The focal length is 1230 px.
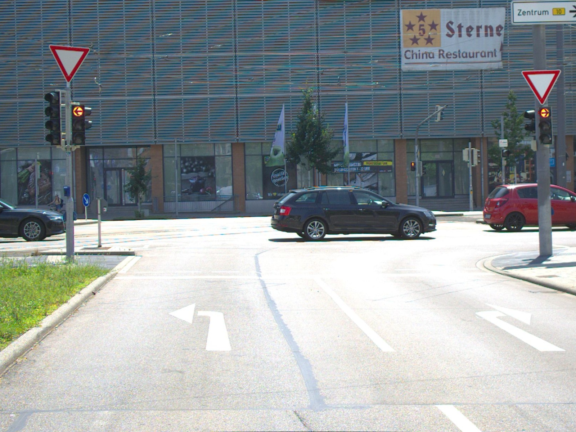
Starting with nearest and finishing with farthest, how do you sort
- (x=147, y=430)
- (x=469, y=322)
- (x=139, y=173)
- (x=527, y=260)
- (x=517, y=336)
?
(x=147, y=430) → (x=517, y=336) → (x=469, y=322) → (x=527, y=260) → (x=139, y=173)

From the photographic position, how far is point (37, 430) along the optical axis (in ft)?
26.5

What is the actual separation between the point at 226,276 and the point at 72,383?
12.2 meters

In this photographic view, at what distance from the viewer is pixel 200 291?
62.2 ft

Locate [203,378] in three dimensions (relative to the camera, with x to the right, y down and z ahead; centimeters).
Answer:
(-69, 133, 1012)

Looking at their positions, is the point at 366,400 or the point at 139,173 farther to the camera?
the point at 139,173

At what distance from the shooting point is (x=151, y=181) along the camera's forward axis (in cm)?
7225

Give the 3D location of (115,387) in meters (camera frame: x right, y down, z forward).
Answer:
(-1.37, 1.35, 9.79)

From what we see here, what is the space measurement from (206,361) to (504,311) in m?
5.79

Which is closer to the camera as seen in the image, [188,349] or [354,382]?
[354,382]

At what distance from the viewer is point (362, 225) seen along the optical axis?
33.9 metres

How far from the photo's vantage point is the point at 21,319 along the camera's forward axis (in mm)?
13699

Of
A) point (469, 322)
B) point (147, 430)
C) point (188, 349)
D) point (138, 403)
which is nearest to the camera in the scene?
point (147, 430)

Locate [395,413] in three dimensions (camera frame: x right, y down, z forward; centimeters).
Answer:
(76, 138, 872)

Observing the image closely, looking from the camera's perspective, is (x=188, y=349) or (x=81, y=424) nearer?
(x=81, y=424)

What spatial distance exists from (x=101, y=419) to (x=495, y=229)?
3184cm

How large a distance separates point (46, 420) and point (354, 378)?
9.48 feet

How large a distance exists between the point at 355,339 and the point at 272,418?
4614 mm

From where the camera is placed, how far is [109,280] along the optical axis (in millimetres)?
20074

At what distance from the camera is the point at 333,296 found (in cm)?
1812

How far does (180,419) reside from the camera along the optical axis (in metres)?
8.42

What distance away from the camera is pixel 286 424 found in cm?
824

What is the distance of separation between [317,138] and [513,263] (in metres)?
47.2
